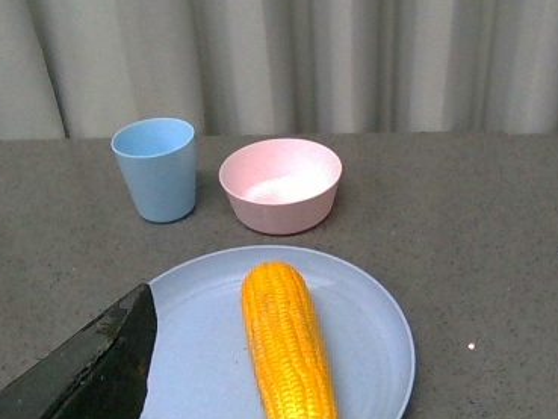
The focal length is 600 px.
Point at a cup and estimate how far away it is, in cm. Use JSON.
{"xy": [162, 158], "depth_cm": 54.6}
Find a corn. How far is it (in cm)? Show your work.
Pixel: (286, 345)
Edges: (254, 372), (325, 357)
Apparent size = sqrt((325 - 254)^2 + (372 - 357)^2) = 73 px
True size: about 4.6 cm
Depth = focal length * true size / apparent size = 600 * 4.6 / 73 = 37.8 cm
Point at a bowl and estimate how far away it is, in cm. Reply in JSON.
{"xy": [280, 180], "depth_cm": 63.9}
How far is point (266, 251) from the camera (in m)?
0.505
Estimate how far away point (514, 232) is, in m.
0.565
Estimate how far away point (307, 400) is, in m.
0.354
